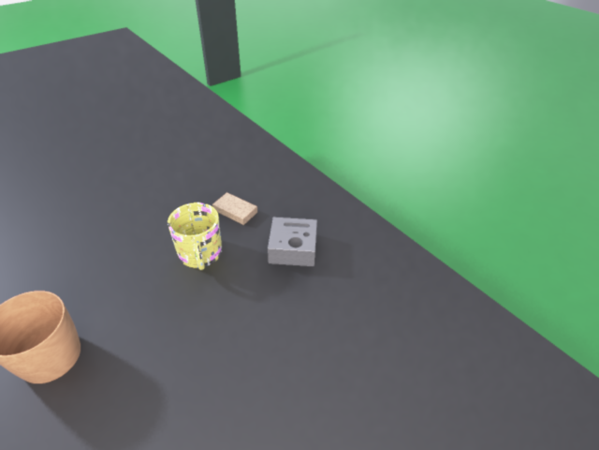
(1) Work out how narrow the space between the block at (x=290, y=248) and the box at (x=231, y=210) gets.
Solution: 5.8 cm
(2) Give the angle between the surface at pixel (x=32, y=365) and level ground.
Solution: 87 deg
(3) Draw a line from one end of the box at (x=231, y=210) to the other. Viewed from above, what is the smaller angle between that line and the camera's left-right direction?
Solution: 33 deg
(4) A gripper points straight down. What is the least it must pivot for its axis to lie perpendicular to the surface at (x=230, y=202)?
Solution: 0 deg
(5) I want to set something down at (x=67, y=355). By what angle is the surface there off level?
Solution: 83 deg
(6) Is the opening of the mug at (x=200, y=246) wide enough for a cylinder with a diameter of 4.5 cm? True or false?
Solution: true
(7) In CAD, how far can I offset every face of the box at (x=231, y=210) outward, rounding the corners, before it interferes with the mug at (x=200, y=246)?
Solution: 5.7 cm
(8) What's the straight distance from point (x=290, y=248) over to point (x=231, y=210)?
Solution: 16.6 cm
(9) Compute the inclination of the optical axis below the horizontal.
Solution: 44 deg
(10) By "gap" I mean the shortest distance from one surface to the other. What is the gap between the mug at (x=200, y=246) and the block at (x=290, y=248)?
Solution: 8.4 cm
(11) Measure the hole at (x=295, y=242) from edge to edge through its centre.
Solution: 2.5 cm
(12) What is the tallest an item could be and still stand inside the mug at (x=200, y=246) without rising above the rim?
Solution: 7.6 cm
